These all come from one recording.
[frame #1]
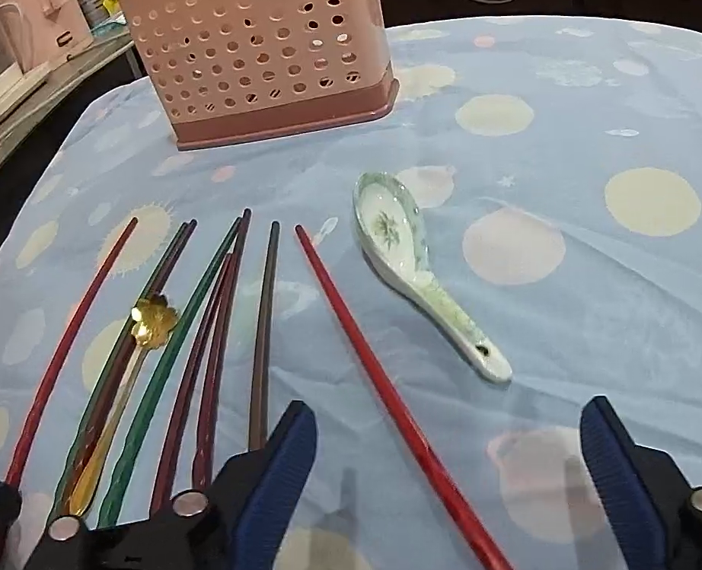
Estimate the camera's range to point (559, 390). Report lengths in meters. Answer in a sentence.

It's roughly 0.155 m from the lens.

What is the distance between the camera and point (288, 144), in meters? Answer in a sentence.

Its depth is about 0.319 m.

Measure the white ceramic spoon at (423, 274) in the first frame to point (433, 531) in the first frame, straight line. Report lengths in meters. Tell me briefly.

About 0.110 m.

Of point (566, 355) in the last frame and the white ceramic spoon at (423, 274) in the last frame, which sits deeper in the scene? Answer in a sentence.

That would be the white ceramic spoon at (423, 274) in the last frame.

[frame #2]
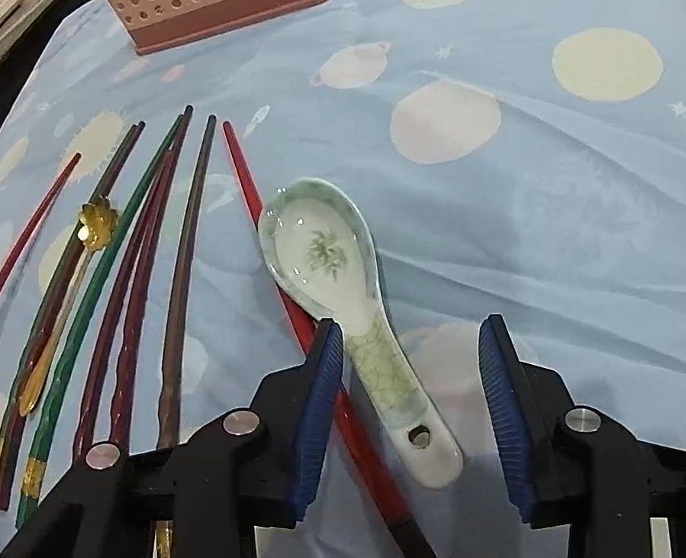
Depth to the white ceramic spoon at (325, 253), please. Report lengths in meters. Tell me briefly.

About 0.162 m from the camera.

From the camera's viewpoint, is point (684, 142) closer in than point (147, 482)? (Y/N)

N.

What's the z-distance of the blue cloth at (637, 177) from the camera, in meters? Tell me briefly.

Estimated at 0.141 m.

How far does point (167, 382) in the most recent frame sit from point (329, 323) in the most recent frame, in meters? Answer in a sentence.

The distance is about 0.084 m.

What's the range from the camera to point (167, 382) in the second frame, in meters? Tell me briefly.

0.167 m, roughly.

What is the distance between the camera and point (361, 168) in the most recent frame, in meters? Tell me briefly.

Roughly 0.187 m from the viewpoint.

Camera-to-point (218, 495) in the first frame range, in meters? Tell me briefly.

Looks like 0.083 m.

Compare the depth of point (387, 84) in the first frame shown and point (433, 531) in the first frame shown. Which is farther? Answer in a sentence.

That's point (387, 84) in the first frame shown.

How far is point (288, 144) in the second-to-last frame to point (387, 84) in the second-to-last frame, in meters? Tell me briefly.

Straight line: 0.082 m.

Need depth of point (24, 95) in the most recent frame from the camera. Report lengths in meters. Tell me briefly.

Around 0.423 m.

